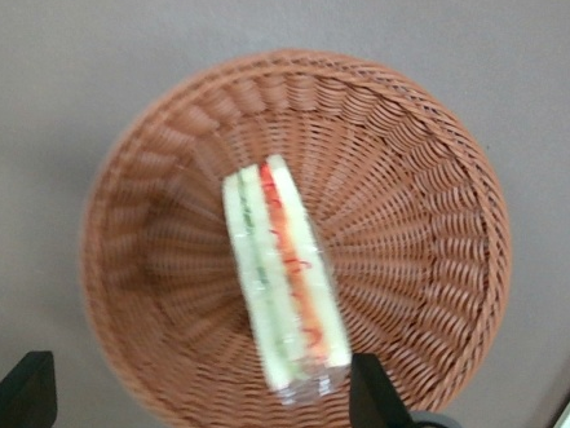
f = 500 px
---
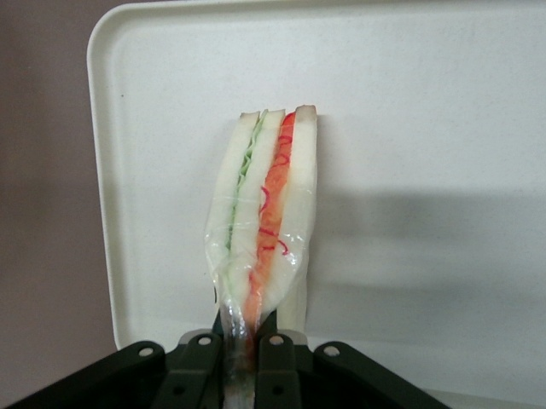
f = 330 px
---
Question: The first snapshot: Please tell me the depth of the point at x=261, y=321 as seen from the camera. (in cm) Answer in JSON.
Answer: {"estimate_cm": 29.2}

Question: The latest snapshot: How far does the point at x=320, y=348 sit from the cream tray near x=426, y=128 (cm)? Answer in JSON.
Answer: {"estimate_cm": 14.5}

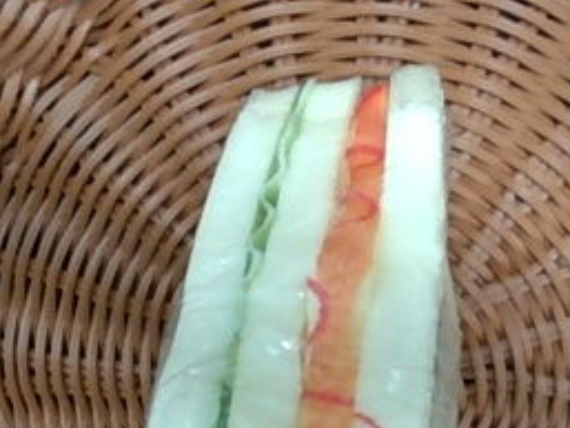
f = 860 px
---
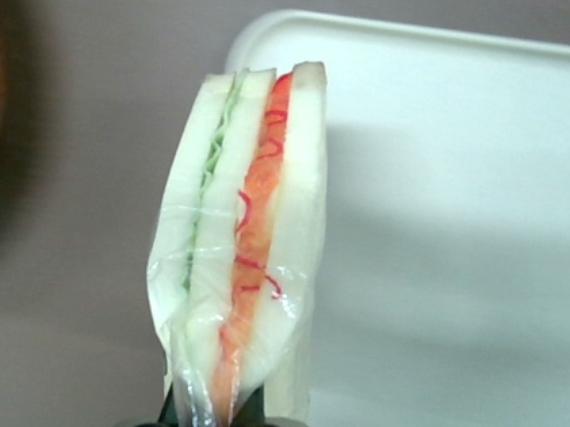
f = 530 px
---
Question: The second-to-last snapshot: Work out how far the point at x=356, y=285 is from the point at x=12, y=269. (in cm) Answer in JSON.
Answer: {"estimate_cm": 11.7}

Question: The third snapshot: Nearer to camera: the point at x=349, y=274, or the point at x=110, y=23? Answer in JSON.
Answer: {"estimate": "point at x=349, y=274"}

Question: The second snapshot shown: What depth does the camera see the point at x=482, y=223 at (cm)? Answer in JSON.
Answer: {"estimate_cm": 19.7}

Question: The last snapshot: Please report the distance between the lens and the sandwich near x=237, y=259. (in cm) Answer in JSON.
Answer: {"estimate_cm": 13.8}

